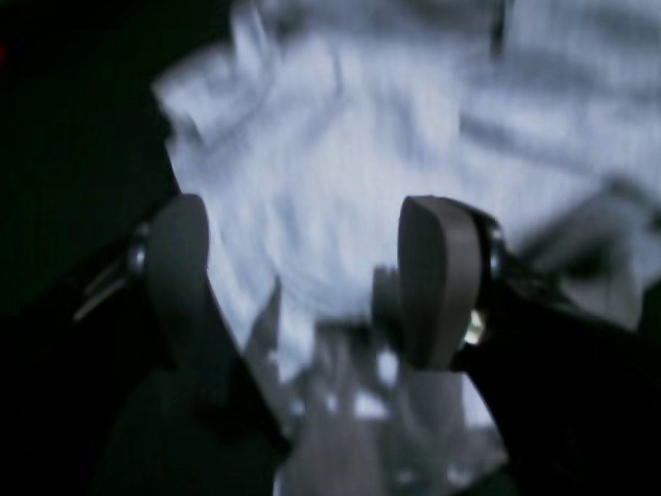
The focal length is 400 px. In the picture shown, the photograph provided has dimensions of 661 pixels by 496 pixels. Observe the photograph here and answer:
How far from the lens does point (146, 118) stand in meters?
0.382

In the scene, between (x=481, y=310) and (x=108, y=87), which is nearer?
(x=481, y=310)

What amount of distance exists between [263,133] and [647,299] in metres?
0.277

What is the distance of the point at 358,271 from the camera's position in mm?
265

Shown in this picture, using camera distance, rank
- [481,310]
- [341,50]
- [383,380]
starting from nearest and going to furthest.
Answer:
[481,310] → [383,380] → [341,50]

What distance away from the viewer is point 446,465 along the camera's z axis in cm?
21.9

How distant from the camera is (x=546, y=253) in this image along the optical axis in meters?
0.238

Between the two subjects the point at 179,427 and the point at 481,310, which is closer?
the point at 481,310

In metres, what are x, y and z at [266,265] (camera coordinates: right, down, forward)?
(-0.046, 0.013, 0.288)

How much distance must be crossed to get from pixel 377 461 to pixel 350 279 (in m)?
0.108

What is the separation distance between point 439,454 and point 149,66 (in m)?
0.427

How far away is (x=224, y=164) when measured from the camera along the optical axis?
0.331 m

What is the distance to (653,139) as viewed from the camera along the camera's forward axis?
0.785 feet

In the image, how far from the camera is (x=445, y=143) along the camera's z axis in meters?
0.278

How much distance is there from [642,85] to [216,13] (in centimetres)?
36.4

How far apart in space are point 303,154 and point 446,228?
0.244m

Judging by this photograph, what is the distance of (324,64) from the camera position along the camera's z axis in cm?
33.6

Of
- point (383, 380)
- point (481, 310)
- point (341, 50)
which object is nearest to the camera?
point (481, 310)

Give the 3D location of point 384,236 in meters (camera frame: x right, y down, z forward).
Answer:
(0.035, -0.007, 0.267)

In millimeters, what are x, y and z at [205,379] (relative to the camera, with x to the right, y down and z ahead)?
(-88, 92, 277)

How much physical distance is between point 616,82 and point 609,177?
0.066 meters

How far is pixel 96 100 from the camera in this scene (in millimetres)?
414

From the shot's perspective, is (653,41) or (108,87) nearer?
(653,41)
